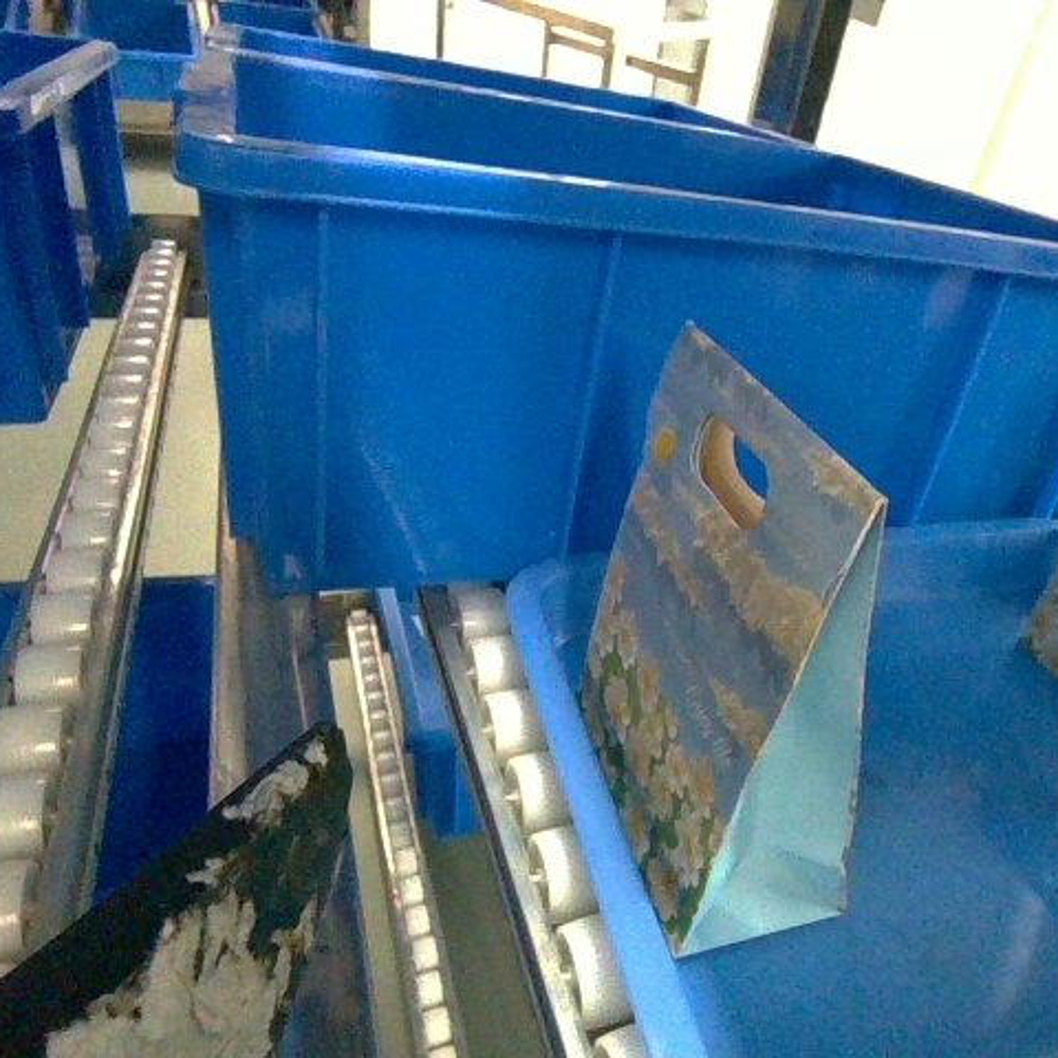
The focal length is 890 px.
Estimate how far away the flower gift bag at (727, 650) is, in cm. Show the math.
Real span ≈ 16.6 cm
Opposite edges: (699, 951), (754, 380)
Apparent span = √((754 − 699)² + (951 − 380)²) = 574 px
Depth = focal length × real span / apparent span = 890 × 16.6 / 574 = 25.7 cm
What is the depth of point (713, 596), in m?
0.25
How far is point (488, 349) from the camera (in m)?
0.32
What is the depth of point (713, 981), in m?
0.25
